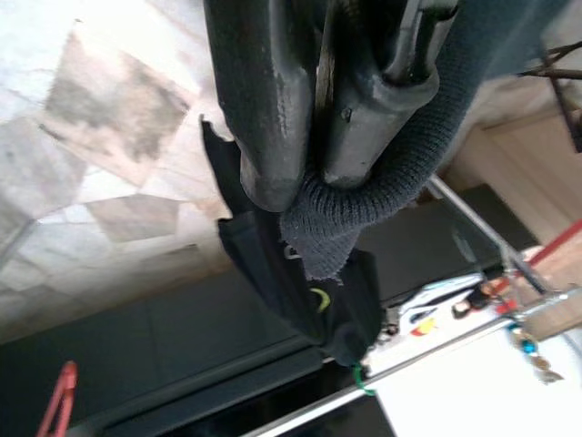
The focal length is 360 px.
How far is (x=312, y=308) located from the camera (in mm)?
631

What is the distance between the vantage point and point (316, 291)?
66.2 cm

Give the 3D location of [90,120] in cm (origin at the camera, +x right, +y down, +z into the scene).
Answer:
(-51.0, -26.0, 91.4)

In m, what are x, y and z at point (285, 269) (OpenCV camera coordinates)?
(-0.010, 0.083, 0.638)

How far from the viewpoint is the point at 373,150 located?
0.227ft

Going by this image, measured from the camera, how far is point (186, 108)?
3.243ft

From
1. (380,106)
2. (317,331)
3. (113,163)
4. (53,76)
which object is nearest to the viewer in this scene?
(380,106)

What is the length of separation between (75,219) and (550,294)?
51.79 inches

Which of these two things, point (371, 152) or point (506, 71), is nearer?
point (371, 152)

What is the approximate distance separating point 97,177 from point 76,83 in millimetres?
303

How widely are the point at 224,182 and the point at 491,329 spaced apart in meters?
0.638

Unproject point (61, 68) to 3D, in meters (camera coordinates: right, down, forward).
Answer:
(-0.510, -0.342, 0.797)

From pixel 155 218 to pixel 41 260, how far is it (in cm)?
41.2

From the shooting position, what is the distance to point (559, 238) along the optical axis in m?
0.796

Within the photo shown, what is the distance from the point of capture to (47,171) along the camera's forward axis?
3.229 ft

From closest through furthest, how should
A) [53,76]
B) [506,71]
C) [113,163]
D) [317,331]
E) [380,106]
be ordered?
[380,106]
[506,71]
[317,331]
[53,76]
[113,163]

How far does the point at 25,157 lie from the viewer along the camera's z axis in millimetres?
929

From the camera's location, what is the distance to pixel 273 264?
605 mm

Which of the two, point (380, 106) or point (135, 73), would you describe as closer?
point (380, 106)

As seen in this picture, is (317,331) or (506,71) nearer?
(506,71)

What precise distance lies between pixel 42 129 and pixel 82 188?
22.4cm

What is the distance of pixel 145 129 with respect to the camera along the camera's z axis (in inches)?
39.07

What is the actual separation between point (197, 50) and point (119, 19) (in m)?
0.178
